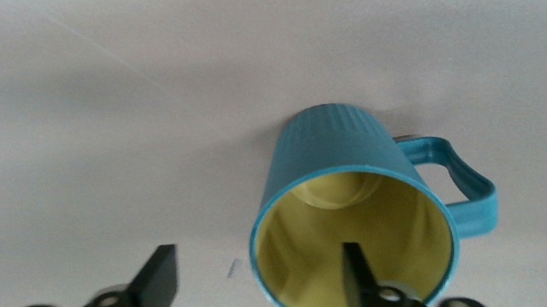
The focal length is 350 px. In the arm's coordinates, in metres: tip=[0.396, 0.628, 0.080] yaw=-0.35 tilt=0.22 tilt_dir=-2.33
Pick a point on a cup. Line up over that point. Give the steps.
Cup: at (354, 181)
Going straight down, the gripper lands at: (259, 255)
Gap right in the image ≈ 0.051 m
Gap up in the image ≈ 0.006 m
Image right, in the arm's axes = (cos(yaw), sin(yaw)) = (cos(-0.35), sin(-0.35)) = (0.939, -0.343)
Image up, in the arm's axes = (-sin(yaw), cos(yaw)) = (0.343, 0.939)
Move = gap right · image right + gap up · image up = 0.051 · (0.939, -0.343) + 0.006 · (0.343, 0.939) = (0.050, -0.012) m
Goal = tip + move = (0.396, 0.628) + (0.050, -0.012) = (0.446, 0.616) m
Distance to move = √(0.050² + (-0.012)²) = 0.051 m
Lined up before the move (within 0.02 m)? 0.051 ≥ 0.02, so no
